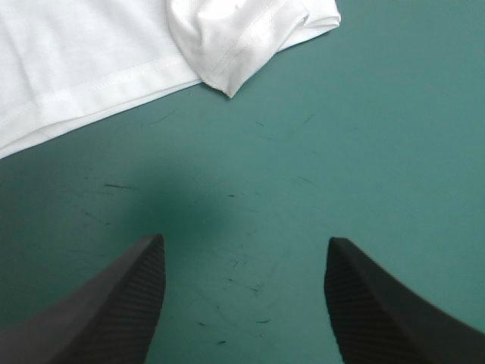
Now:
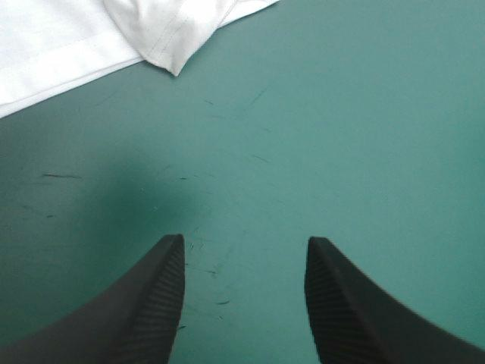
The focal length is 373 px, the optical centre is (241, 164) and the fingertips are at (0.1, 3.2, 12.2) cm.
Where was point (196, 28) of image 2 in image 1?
[254, 54]
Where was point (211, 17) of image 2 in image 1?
[269, 44]
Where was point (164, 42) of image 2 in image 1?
[222, 66]
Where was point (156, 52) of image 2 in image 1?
[214, 75]
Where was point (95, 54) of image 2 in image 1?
[159, 76]
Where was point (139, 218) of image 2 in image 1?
[188, 231]
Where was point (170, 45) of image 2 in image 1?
[228, 69]
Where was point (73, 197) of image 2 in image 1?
[129, 207]
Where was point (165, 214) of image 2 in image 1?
[212, 229]
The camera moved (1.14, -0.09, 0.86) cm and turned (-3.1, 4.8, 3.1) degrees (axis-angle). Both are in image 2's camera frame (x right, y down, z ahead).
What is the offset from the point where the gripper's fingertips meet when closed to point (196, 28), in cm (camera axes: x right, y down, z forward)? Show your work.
Match in image 1: (254, 54)
Lens distortion: small
Corrected for the turn = (254, 54) rotated by (3.1, -4.8, -3.1) degrees = (216, 32)
Shift in x = 216 - 196 = 20 px
Pixels from centre = 216 - 241 = -25 px
Depth = (focal length * move right - pixels from centre * move ahead) / shift = (373 * 1.14 - (-25) * 0.86) / 20 = (425.22 - (-21.5)) / 20 = 446.72 / 20 = 22.3 cm
Right of the camera = (x - centre x) * depth / focal length = (196 - 241) * 22.3 / 373 = -2.7 cm
Down from the camera = (y - centre y) * depth / focal length = (28 - 164) * 22.3 / 373 = -8.1 cm
Offset = (right, down, depth) - fingertips = (-2.7, -8.1, 22.3) - (0.1, 3.2, 12.2) = (-2.8, -11.3, 10.1) cm
Between the fingers? no
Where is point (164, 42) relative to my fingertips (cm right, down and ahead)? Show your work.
Match in image 1: (222, 66)
Lens distortion: small
Corrected for the turn = (222, 66) rotated by (3.1, -4.8, -3.1) degrees = (184, 45)
Shift in x = 184 - 164 = 20 px
Pixels from centre = 184 - 241 = -57 px
Depth = (focal length * move right - pixels from centre * move ahead) / shift = (373 * 1.14 - (-57) * 0.86) / 20 = (425.22 - (-49.02)) / 20 = 474.24 / 20 = 23.7 cm
Right of the camera = (x - centre x) * depth / focal length = (164 - 241) * 23.7 / 373 = -4.9 cm
Down from the camera = (y - centre y) * depth / focal length = (42 - 164) * 23.7 / 373 = -7.8 cm
Offset = (right, down, depth) - fingertips = (-4.9, -7.8, 23.7) - (0.1, 3.2, 12.2) = (-5.0, -11.0, 11.5) cm
Between the fingers? no
